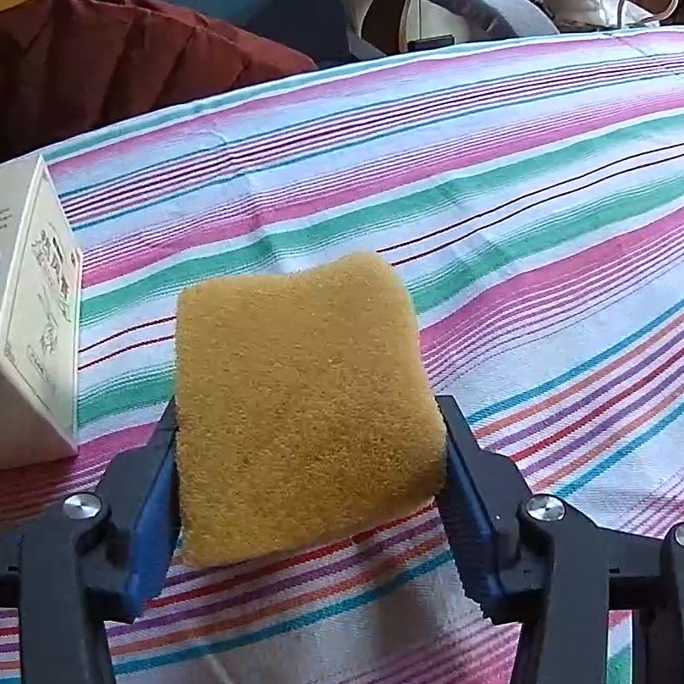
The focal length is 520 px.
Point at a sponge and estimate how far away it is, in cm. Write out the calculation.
Location: (301, 405)
Edge pixels: (178, 430), (429, 384)
Span in the image = sqrt((429 - 178)^2 + (430 - 384)^2) = 255 px
True span: about 5.2 cm
Depth = focal length * true span / span in the image = 520 * 5.2 / 255 = 10.6 cm
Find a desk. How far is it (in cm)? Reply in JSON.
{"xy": [612, 271], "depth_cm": 17.2}
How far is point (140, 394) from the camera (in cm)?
15.5
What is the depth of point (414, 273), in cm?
18.3
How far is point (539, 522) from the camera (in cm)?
7.1
